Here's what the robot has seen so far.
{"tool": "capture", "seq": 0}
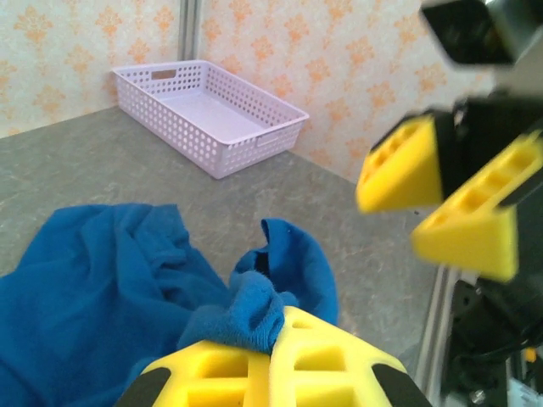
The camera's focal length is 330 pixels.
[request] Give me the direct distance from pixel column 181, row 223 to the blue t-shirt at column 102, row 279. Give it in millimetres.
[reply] 143 mm
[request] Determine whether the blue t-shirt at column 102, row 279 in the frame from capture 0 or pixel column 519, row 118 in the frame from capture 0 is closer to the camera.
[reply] pixel column 519, row 118 in the frame from capture 0
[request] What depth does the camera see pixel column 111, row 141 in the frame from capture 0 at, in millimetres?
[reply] 608 mm
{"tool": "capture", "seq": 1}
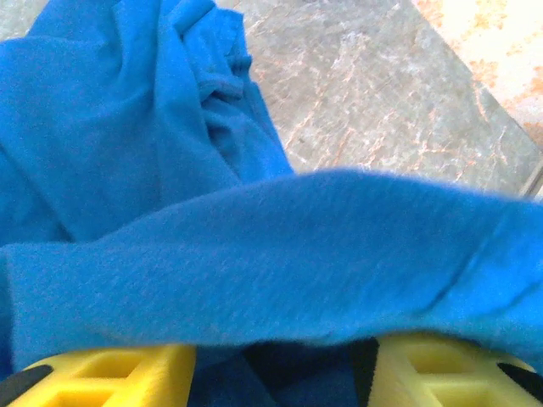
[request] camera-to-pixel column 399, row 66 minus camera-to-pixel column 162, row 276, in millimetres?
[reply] 388 mm
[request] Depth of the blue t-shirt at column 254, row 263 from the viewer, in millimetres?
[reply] 68 mm
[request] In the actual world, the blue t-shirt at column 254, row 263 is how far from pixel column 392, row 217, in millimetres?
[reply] 29 mm
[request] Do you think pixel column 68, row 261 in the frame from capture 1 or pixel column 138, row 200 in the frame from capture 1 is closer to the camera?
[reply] pixel column 68, row 261 in the frame from capture 1
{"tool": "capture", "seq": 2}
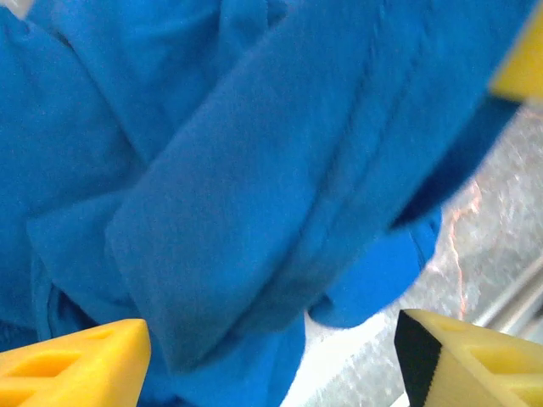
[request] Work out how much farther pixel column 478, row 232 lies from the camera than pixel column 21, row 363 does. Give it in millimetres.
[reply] 243 mm
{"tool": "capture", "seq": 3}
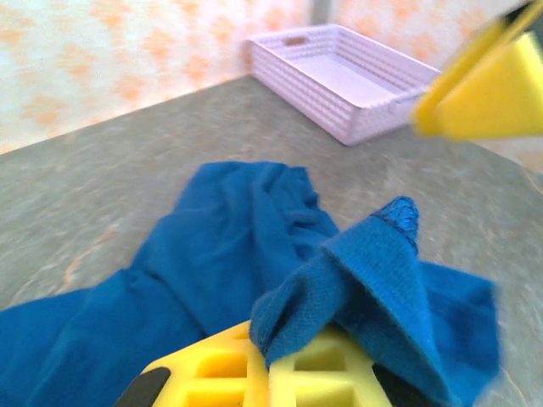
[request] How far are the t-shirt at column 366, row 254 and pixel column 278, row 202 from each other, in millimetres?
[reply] 330 mm
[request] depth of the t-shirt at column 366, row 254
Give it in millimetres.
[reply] 63 mm
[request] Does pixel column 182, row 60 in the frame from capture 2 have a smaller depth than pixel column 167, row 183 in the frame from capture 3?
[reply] yes
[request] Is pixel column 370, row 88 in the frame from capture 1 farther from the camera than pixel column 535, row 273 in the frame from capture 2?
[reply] yes
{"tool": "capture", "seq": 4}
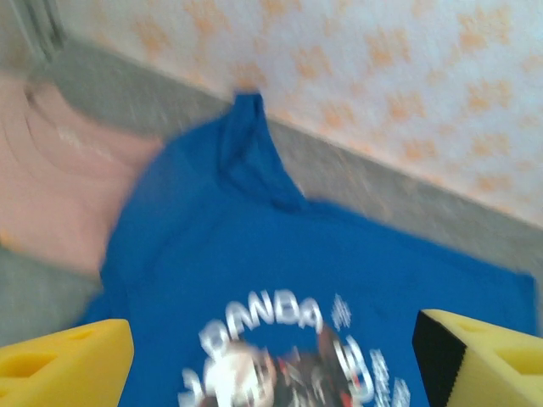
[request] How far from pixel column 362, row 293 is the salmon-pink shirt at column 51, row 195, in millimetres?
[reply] 371 mm
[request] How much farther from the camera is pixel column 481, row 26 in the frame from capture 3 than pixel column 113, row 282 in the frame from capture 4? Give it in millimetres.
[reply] 256 mm
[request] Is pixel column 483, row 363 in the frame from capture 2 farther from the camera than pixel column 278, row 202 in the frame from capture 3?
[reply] no
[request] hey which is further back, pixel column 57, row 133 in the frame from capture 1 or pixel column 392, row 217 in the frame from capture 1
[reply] pixel column 57, row 133 in the frame from capture 1
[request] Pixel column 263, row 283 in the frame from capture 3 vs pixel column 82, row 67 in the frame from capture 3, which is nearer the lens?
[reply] pixel column 263, row 283 in the frame from capture 3
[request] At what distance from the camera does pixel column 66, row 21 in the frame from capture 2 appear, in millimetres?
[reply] 223 mm
